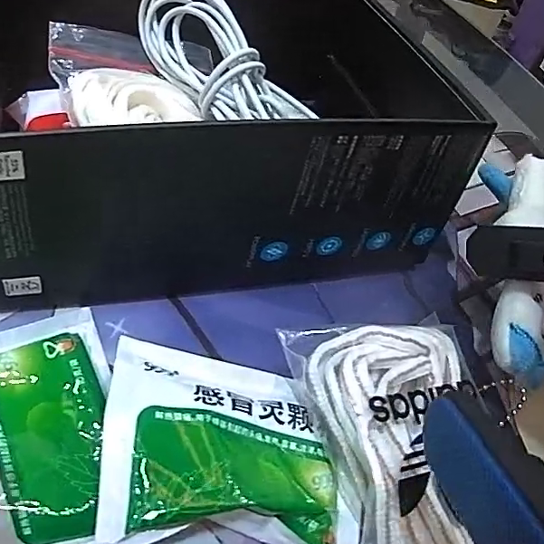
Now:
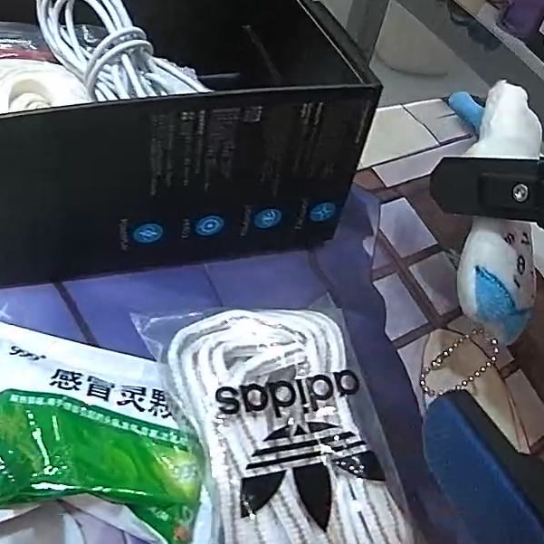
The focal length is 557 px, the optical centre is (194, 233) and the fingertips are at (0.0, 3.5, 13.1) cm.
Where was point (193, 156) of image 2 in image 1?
[336, 178]
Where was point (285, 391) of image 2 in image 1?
[421, 400]
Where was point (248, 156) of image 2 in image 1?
[379, 181]
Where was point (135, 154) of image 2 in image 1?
[282, 173]
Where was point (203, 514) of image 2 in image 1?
[342, 521]
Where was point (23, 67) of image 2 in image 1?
[134, 78]
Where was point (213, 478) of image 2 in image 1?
[362, 483]
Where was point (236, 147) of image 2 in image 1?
[372, 172]
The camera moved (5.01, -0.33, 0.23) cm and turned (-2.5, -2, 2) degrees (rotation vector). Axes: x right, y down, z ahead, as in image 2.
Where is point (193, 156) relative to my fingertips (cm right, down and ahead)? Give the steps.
Same point in image 1: (336, 178)
Lens distortion: small
Without the rotation = (336, 178) rotated by (2.5, 2, -2) degrees = (355, 147)
Parallax in x = 355 - 193 = 162 px
Pixels from centre = 355 - 194 = 161 px
Depth = (focal length * move right - pixels from centre * move ahead) / parallax = (557 * 5.01 - 161 * 0.23) / 162 = (2790.57 - 37.03) / 162 = 2753.54 / 162 = 17.0 cm
Right of the camera = (x - centre x) * depth / focal length = (193 - 194) * 17.0 / 557 = 0.0 cm
Down from the camera = (y - centre y) * depth / focal length = (156 - 233) * 17.0 / 557 = -2.4 cm
From the fingertips = (right, down, depth) - fingertips = (0.0, -2.4, 17.0) - (0.0, 3.5, 13.1) = (0.0, -5.9, 3.9) cm
Would closing now pinch that exact spot? no
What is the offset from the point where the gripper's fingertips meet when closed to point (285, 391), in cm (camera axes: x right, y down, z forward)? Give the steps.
Same point in image 1: (421, 400)
Lens distortion: too large to triangulate
Estimated depth: about 14.9 cm
Right of the camera: about 2.5 cm
Down from the camera: about 4.4 cm
From the fingertips = (right, down, depth) - fingertips = (2.5, 4.4, 14.9) - (0.0, 3.5, 13.1) = (2.5, 0.9, 1.8) cm
Would closing now pinch that exact spot? no
